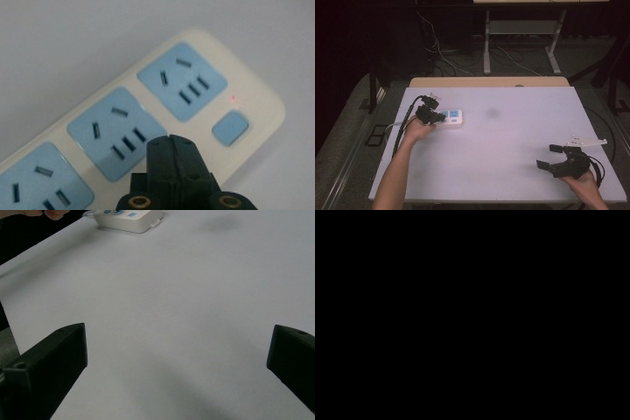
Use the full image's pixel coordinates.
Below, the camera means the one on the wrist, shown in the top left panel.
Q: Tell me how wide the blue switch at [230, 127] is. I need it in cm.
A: 1.2
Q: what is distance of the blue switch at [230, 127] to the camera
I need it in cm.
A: 12.5
